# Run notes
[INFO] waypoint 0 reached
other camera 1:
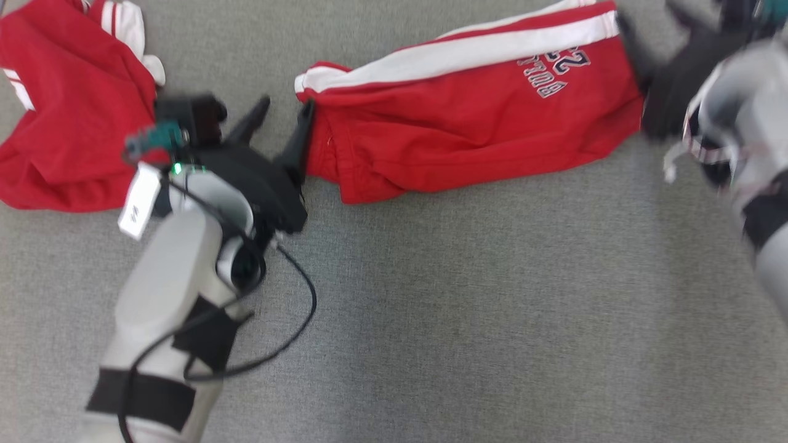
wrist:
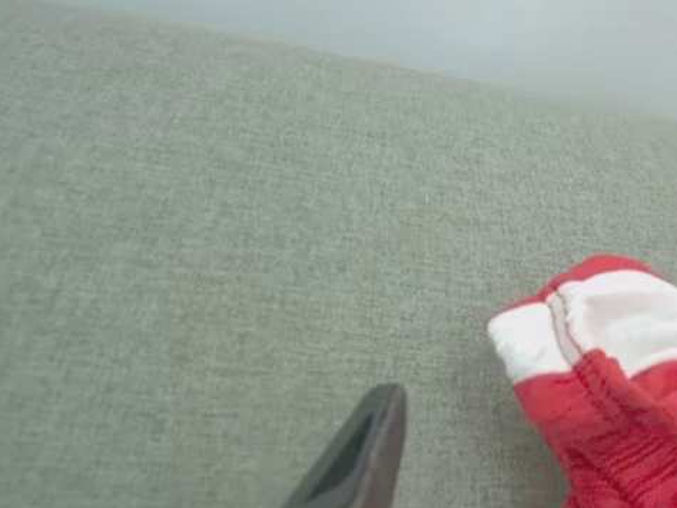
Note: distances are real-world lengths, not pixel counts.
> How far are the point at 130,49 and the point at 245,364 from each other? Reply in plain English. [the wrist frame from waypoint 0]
The vector from the point at 130,49 to the point at 245,364 has a length of 11.6 centimetres.
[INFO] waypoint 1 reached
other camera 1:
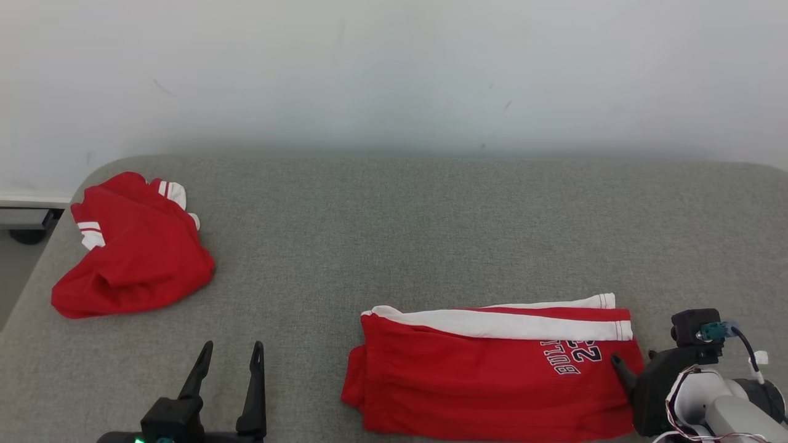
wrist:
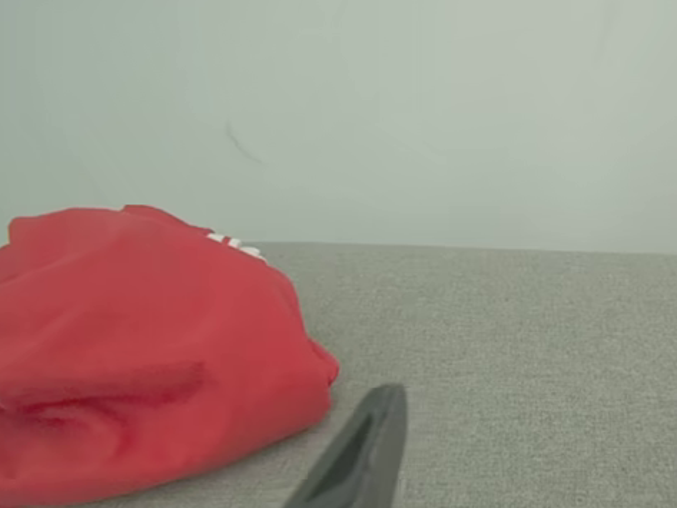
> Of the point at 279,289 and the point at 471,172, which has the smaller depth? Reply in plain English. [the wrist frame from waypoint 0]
Between the point at 279,289 and the point at 471,172, the one closer to the camera is the point at 279,289.
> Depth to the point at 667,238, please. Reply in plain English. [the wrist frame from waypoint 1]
The depth at the point at 667,238 is 56.7 centimetres.
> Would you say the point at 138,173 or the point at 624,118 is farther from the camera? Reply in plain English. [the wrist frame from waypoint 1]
Between the point at 624,118 and the point at 138,173, the one that lies farther from the camera is the point at 138,173.
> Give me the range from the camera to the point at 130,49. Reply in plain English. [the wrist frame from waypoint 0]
The camera is separated from the point at 130,49 by 22.4 centimetres.
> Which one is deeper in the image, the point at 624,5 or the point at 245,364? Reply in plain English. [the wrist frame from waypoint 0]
Of the point at 245,364 and the point at 624,5, the one with the larger depth is the point at 624,5.
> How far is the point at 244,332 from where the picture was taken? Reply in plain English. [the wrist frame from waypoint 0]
Along the camera's viewing axis, the point at 244,332 is 15.2 centimetres out.
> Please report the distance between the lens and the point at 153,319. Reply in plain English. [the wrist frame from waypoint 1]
The distance from the camera to the point at 153,319 comes out to 27.2 centimetres.
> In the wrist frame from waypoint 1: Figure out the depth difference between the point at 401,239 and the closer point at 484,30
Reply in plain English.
Depth-wise, the point at 401,239 exceeds the point at 484,30 by 8.2 centimetres.
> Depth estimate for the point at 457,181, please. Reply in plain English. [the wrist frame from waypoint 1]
Relative to the camera, the point at 457,181 sits at a depth of 59.6 centimetres.
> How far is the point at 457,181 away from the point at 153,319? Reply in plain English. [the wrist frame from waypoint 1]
The actual distance between the point at 457,181 and the point at 153,319 is close to 37.2 centimetres.
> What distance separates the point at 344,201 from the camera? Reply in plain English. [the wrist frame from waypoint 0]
The point at 344,201 lies at roughly 18.2 centimetres from the camera.
